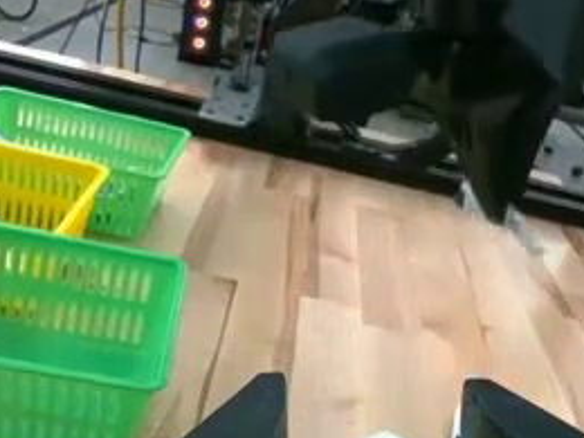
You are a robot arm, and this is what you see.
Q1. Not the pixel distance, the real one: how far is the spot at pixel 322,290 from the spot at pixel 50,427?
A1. 256 mm

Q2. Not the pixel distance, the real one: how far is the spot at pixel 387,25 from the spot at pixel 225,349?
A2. 227 mm

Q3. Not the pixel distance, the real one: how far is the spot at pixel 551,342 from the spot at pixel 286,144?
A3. 361 mm

